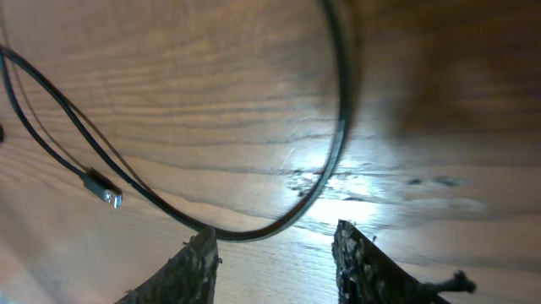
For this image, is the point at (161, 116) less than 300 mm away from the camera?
Yes.
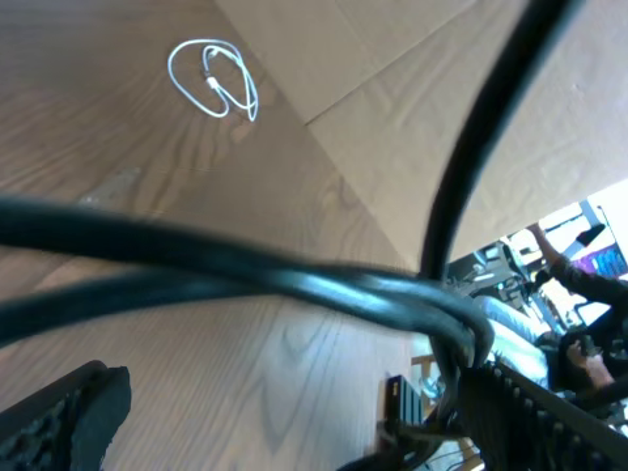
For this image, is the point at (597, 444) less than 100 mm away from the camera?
Yes.
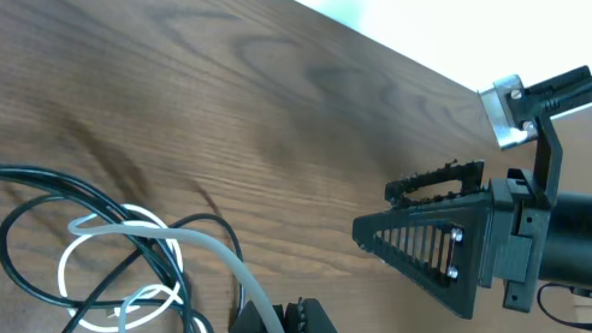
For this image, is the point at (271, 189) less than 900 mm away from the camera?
Yes.
